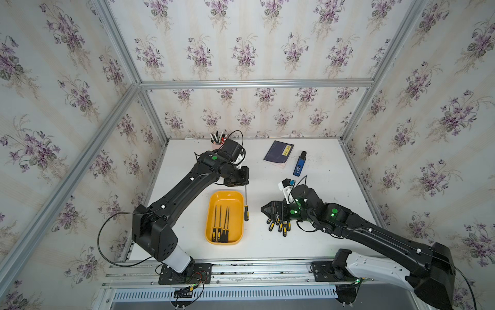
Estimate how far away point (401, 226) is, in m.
0.830
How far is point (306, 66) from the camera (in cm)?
93.3
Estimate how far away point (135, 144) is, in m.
0.966
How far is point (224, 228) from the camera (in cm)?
85.7
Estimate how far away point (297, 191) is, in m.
0.587
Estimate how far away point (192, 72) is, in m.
0.937
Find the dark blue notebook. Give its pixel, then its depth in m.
(278, 155), 1.124 m
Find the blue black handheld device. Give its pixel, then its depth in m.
(297, 171), 1.035 m
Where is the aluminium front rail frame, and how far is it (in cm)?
(262, 286), 72.7 cm
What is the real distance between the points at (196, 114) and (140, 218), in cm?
81.2
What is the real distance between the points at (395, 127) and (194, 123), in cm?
106.4
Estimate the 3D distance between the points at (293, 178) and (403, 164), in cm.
50.0
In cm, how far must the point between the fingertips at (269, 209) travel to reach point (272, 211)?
10.2
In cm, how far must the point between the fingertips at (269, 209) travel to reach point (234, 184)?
17.5
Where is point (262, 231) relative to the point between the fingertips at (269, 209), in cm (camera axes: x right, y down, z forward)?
-1.7, 13.2, 11.5
